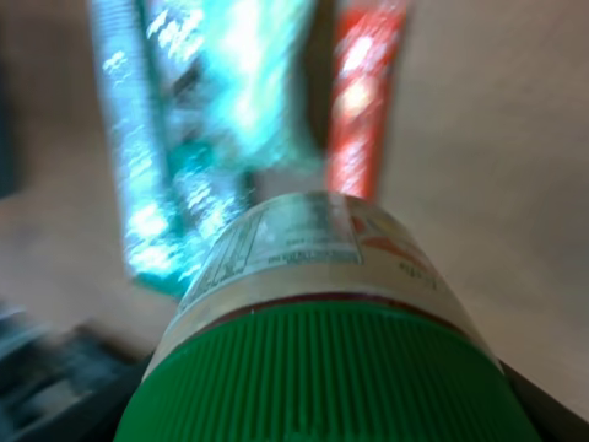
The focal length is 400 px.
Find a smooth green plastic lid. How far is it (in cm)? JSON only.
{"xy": [320, 370], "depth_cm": 5.7}
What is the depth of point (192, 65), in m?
0.273
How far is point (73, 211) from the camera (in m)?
0.431
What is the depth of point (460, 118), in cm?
22.5
